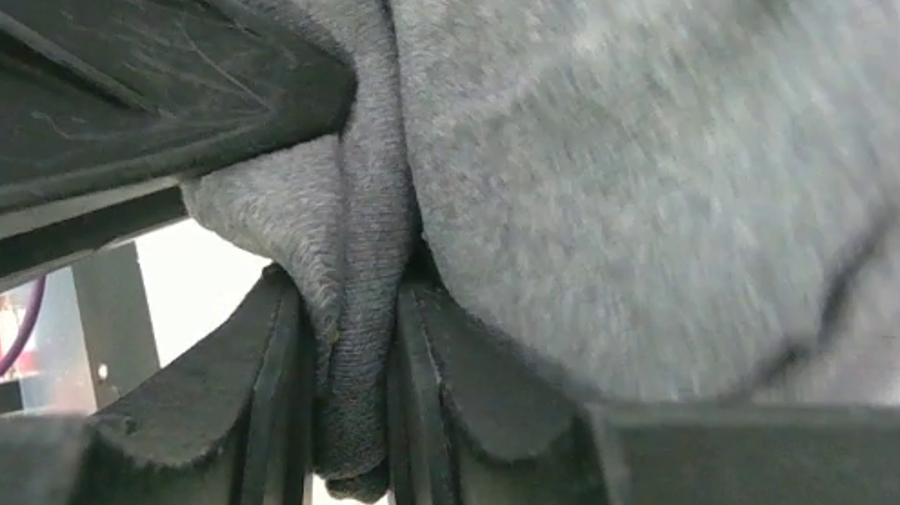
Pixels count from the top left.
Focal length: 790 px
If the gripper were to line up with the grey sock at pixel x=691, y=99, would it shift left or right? right
